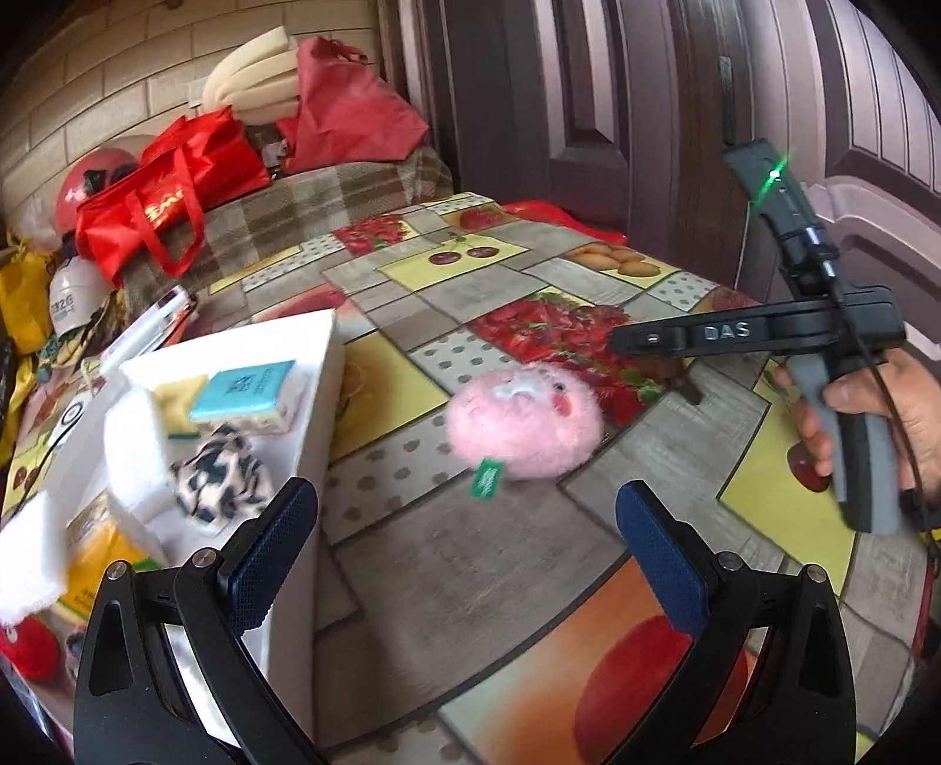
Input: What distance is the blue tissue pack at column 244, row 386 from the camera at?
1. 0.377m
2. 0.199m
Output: 2. 0.199m
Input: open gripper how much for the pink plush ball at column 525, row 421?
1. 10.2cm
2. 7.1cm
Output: 2. 7.1cm
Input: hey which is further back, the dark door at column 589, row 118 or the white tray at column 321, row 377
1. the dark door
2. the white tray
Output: 1. the dark door
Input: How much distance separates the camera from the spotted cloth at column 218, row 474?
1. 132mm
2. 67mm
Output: 1. 132mm
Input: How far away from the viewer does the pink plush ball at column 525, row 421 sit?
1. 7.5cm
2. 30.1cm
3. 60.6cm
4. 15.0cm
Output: 4. 15.0cm
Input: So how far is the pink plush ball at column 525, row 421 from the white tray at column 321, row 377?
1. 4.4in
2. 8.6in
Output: 1. 4.4in
